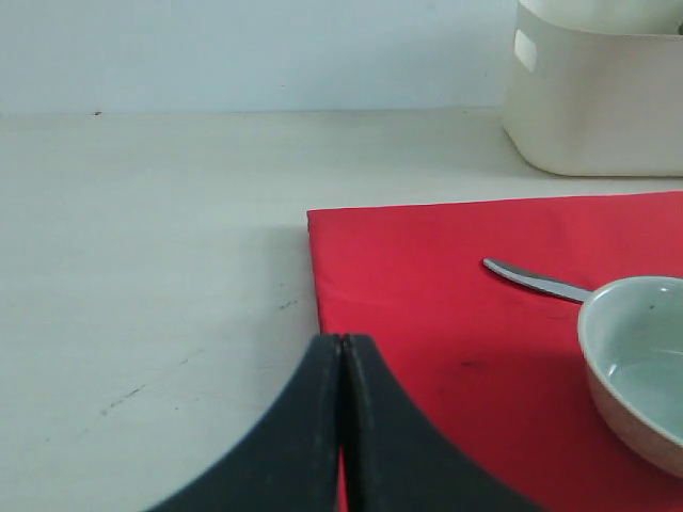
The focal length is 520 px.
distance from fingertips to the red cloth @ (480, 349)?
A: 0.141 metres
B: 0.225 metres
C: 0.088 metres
B: 0.225 metres
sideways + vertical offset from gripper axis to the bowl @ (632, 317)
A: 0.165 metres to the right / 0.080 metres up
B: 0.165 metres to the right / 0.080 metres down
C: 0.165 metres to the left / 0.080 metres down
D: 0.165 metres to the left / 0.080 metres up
B: 0.165 metres to the right / 0.080 metres down
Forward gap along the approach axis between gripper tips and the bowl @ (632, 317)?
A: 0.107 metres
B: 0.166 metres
B: 0.166 metres
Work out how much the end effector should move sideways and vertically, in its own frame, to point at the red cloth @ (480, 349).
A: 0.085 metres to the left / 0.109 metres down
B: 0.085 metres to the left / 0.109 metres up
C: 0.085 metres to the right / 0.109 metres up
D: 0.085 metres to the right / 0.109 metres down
D: 0.085 metres to the right / 0.109 metres down
